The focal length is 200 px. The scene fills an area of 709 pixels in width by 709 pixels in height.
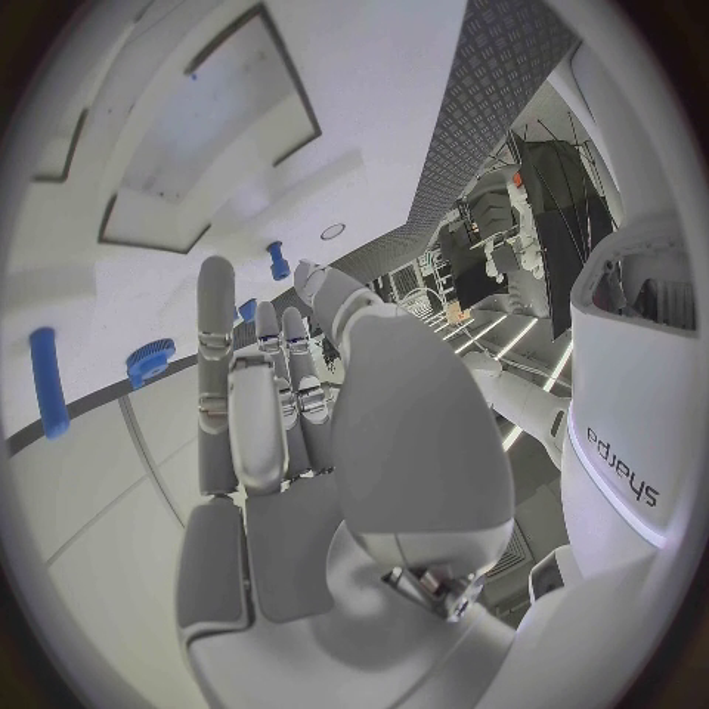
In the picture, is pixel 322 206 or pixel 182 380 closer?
pixel 322 206

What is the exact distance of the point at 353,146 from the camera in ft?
0.263

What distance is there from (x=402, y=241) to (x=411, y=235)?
0.73 inches

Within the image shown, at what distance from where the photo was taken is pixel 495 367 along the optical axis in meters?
0.415

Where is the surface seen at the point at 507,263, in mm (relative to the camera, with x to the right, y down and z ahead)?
(1577, -713, 1521)

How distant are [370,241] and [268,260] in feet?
0.456

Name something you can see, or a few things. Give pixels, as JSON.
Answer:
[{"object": "blue peg", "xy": [48, 381]}, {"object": "gear", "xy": [148, 359]}]

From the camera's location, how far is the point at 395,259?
442 millimetres

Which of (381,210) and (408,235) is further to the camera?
(408,235)

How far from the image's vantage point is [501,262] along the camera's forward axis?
5.142ft

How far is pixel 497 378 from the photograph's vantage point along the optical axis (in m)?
0.414

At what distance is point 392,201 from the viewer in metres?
0.158

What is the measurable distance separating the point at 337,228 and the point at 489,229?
1.544m

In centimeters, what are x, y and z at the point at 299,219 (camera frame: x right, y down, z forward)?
(-3.2, -7.0, 11.6)

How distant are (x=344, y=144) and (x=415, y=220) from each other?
207mm

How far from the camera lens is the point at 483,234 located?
114.2 centimetres

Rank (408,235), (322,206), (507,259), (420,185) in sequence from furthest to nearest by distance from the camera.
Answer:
(507,259) > (408,235) > (420,185) > (322,206)

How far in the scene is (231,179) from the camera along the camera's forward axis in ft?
0.163
